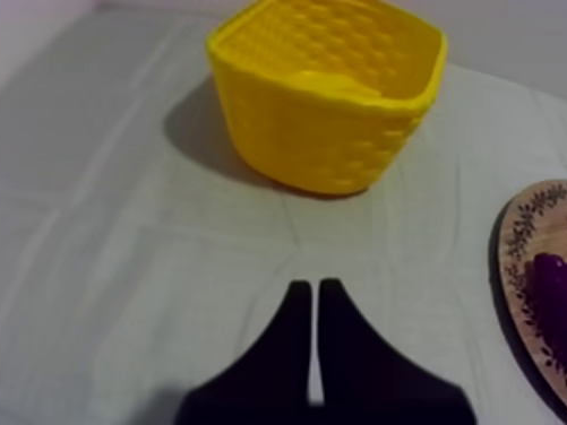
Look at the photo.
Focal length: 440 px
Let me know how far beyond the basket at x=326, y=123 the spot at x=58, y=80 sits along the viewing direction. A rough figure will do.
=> From the viewpoint, the spot at x=58, y=80 is farther than the basket at x=326, y=123 by approximately 0.17m.
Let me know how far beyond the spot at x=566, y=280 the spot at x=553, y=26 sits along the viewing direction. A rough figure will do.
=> From the viewpoint, the spot at x=553, y=26 is farther than the spot at x=566, y=280 by approximately 0.23m.
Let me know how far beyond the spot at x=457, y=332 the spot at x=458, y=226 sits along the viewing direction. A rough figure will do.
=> From the viewpoint, the spot at x=458, y=226 is farther than the spot at x=457, y=332 by approximately 0.08m.
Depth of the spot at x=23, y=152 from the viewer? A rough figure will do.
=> The spot at x=23, y=152 lies at roughly 0.39m from the camera.
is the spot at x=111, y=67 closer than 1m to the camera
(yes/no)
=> Yes.
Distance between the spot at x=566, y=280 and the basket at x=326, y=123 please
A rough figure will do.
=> The direct distance between the spot at x=566, y=280 and the basket at x=326, y=123 works out to 0.23m.
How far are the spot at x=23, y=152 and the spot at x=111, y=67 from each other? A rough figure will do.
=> The estimated distance from the spot at x=111, y=67 to the spot at x=23, y=152 is 0.18m.
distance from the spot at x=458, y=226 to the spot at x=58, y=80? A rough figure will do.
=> The straight-line distance between the spot at x=458, y=226 and the spot at x=58, y=80 is 0.49m.
